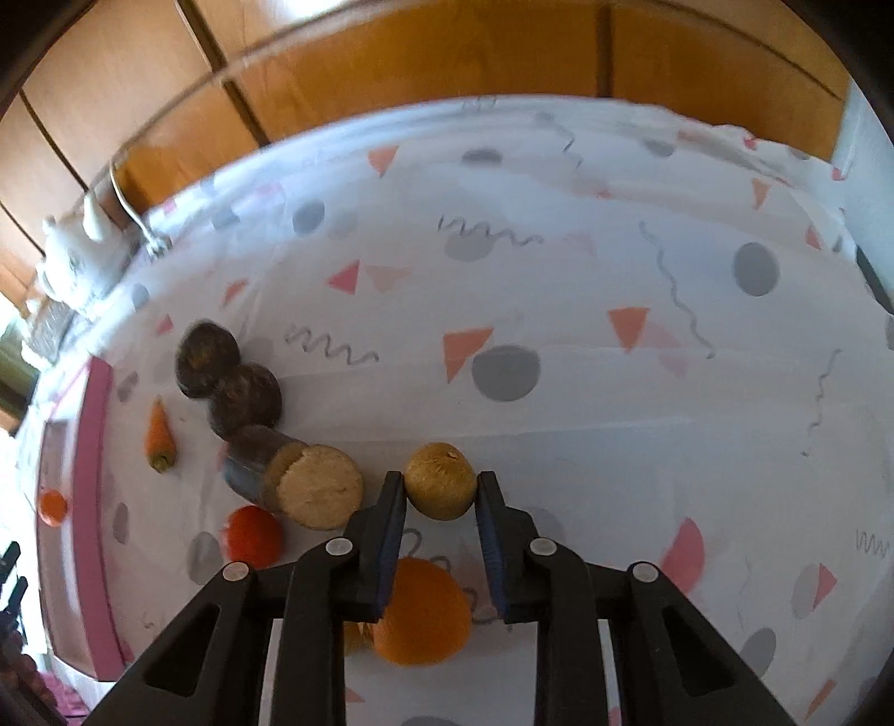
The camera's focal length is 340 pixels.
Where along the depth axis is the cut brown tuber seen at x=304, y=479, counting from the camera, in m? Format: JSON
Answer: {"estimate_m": 0.120}
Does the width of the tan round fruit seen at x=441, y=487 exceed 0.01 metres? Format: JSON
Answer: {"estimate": true}
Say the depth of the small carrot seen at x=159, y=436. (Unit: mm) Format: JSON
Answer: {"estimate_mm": 163}
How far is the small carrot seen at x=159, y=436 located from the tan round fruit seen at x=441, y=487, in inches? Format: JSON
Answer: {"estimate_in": 7.4}
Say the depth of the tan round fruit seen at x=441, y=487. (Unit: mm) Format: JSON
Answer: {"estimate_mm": 106}
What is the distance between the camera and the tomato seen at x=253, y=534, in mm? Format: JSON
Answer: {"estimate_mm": 123}
